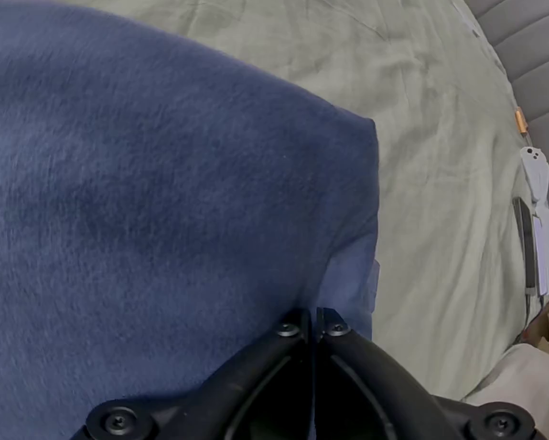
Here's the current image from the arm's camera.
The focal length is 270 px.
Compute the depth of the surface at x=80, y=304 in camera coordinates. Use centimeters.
7.7 cm.
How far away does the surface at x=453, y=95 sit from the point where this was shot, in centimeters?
28.6 cm.
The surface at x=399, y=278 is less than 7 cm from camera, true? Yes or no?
No.
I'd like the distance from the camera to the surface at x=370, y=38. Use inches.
8.5 in.
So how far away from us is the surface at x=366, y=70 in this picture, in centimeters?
19.9 cm.
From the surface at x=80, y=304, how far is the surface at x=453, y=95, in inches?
16.5 in.
